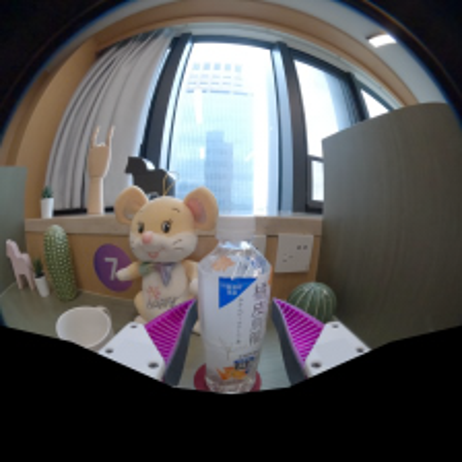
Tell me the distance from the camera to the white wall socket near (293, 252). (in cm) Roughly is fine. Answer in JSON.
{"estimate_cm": 39}
